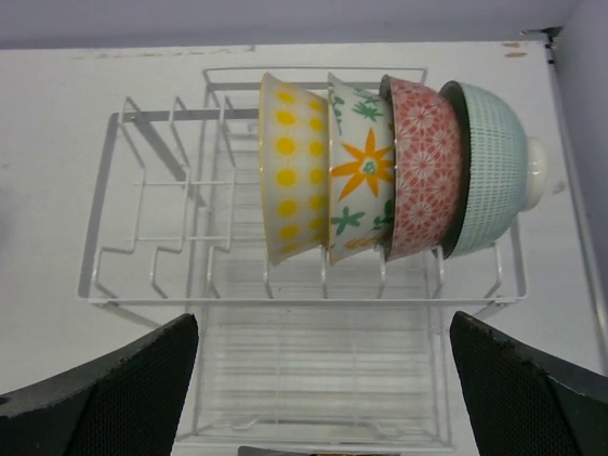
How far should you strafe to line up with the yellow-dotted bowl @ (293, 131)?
Roughly 1.7 centimetres left for the yellow-dotted bowl.
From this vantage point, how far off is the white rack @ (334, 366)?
Depth: 51.4 centimetres.
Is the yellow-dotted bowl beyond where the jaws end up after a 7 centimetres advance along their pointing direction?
Yep.
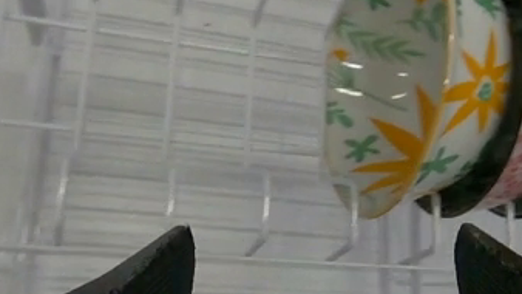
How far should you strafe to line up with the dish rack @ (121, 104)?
Roughly 16.8 centimetres left for the dish rack @ (121, 104).
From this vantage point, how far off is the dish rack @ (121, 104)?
Depth: 48.9 centimetres.
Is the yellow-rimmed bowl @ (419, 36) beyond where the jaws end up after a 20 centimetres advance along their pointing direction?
Nope.
